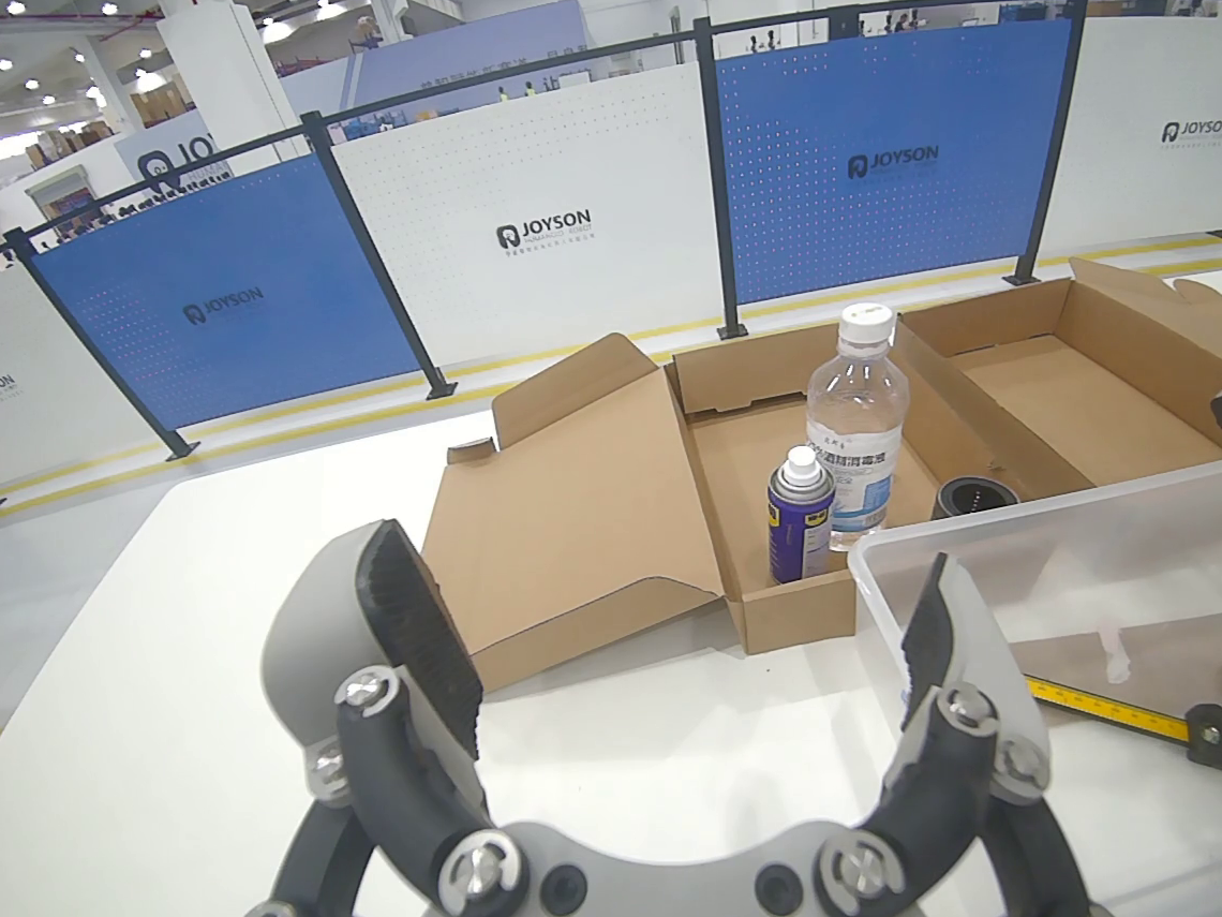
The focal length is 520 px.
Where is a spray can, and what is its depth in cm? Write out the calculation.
Pixel: (800, 512)
Endpoints: (768, 515), (830, 515)
Span in the image = 830 - 768 = 62 px
Physical span ~ 4.1 cm
Depth = focal length * physical span / span in the image = 520 * 4.1 / 62 = 34.4 cm
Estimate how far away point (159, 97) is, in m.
2.23
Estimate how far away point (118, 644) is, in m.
0.47
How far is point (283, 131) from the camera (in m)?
1.86
